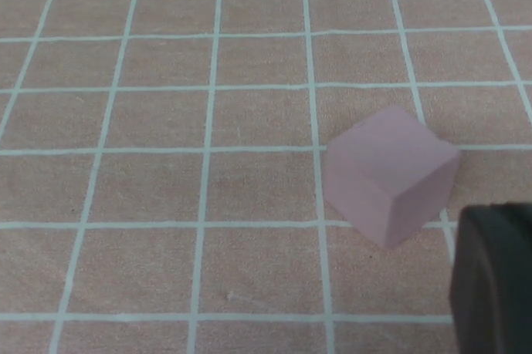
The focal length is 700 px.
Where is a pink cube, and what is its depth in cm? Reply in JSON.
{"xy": [391, 163], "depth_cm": 24.5}
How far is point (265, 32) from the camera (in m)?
0.362
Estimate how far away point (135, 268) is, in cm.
26.4
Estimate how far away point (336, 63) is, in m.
0.341
